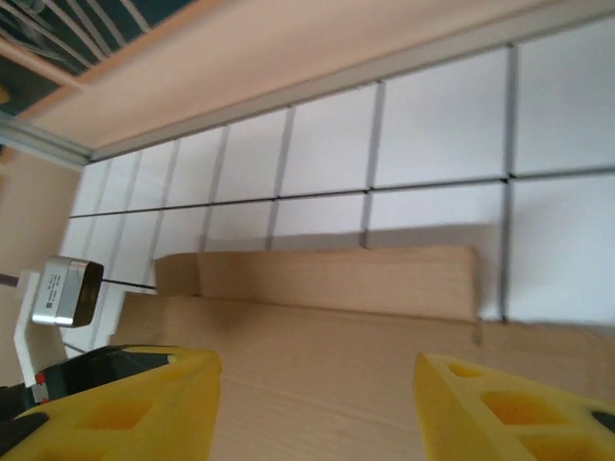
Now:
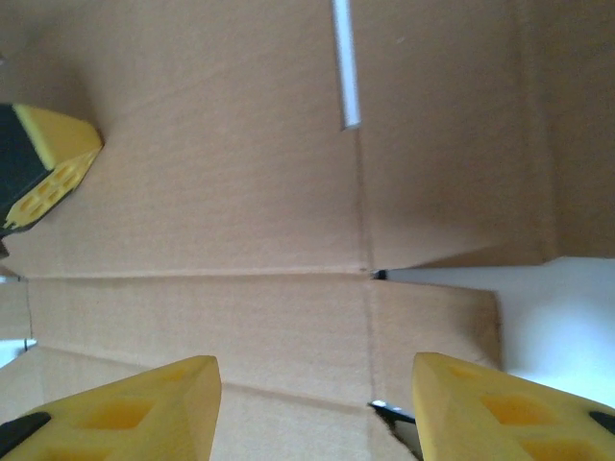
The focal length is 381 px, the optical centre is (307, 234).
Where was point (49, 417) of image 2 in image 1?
on the gripper
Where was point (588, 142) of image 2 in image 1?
out of view
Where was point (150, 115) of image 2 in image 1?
[314, 407]
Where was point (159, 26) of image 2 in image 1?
[337, 354]
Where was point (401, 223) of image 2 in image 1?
out of view
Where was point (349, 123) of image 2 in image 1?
out of view
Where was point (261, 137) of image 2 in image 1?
out of view
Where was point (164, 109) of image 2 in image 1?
[328, 410]
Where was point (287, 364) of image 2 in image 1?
out of view
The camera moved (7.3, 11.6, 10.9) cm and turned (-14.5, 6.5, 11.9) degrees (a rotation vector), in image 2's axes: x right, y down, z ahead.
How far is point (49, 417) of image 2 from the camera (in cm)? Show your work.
Same point in image 1: it moves with the camera, so can't triangulate
Estimated depth ≈ 6.3 cm
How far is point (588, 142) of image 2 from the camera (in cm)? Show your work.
Same point in image 1: out of view, so can't triangulate
Estimated depth ≈ 10.1 cm
